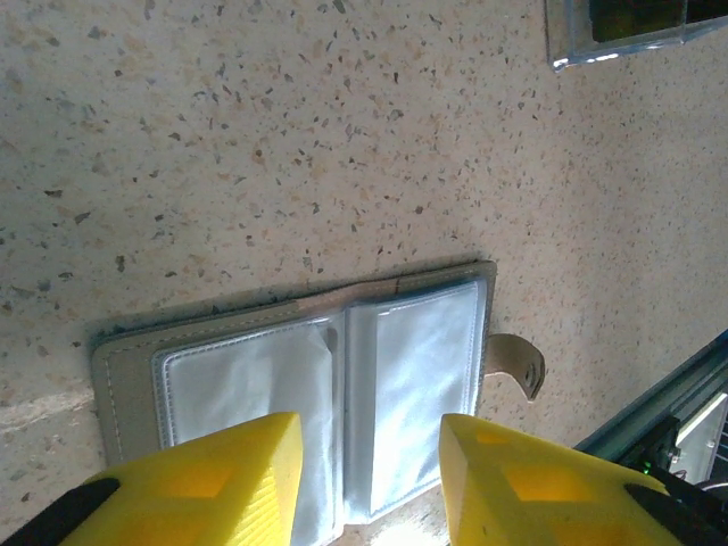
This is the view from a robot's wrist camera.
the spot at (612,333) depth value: 309 mm
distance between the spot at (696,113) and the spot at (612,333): 165 mm
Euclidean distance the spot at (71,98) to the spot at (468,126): 134 mm
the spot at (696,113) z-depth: 306 mm
